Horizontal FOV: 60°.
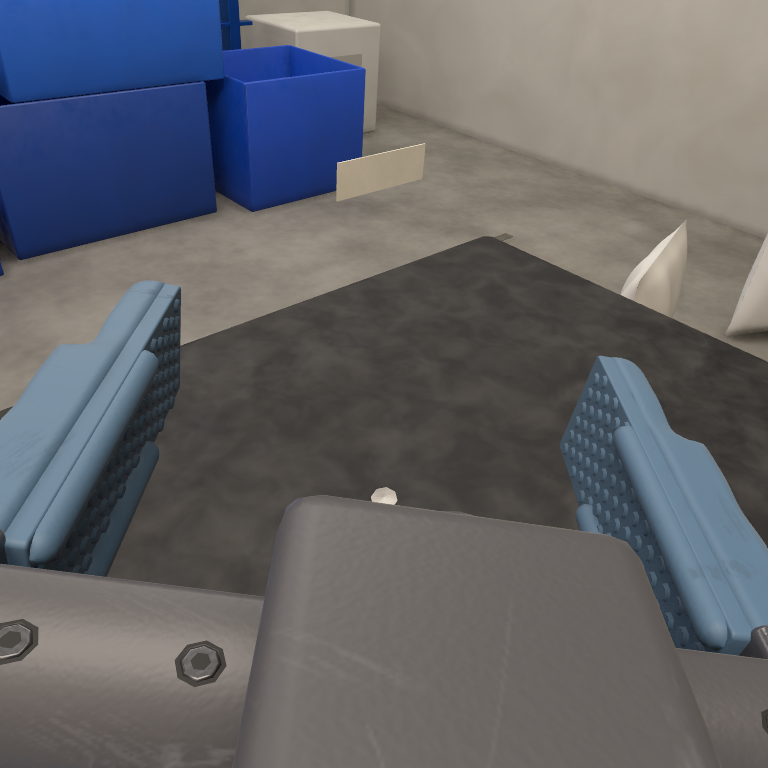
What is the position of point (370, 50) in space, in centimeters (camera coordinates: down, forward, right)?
(-175.2, 350.4, -7.1)

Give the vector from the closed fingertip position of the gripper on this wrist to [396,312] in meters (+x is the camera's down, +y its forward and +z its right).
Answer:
(-0.081, 0.631, 0.015)

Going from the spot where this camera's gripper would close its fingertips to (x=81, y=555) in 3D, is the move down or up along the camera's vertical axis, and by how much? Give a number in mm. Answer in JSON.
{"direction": "down", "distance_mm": 30}

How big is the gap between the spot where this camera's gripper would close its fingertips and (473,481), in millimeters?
426

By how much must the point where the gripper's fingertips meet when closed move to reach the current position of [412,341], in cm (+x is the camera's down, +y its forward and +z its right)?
(-4.4, 58.2, 3.1)

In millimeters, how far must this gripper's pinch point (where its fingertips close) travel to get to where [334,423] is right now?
464

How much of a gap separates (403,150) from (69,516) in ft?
8.584

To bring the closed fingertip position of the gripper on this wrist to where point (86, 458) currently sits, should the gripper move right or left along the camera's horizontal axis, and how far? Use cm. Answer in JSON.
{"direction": "left", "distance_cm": 4.4}

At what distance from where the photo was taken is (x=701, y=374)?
0.722 m

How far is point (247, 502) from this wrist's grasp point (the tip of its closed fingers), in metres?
0.403

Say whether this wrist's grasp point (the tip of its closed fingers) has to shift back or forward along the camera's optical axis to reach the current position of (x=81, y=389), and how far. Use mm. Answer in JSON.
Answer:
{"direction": "back", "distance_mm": 49}

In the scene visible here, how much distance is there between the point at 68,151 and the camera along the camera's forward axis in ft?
7.347

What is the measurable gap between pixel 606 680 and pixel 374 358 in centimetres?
66.5

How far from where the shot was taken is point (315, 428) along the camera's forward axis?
0.611 meters

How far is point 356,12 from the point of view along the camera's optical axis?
13.629ft

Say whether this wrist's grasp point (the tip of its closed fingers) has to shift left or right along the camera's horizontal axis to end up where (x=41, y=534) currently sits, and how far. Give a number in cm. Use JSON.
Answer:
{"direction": "left", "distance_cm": 4.5}

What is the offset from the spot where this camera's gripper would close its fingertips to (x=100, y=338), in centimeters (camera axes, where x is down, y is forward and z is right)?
(-0.5, -3.4, -5.3)

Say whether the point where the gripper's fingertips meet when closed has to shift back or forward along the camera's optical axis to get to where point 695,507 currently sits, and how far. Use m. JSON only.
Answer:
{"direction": "back", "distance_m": 0.045}

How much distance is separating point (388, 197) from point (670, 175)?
1.308 m

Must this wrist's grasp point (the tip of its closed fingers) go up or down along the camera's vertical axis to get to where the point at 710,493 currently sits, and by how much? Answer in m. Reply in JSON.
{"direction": "down", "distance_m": 0.022}
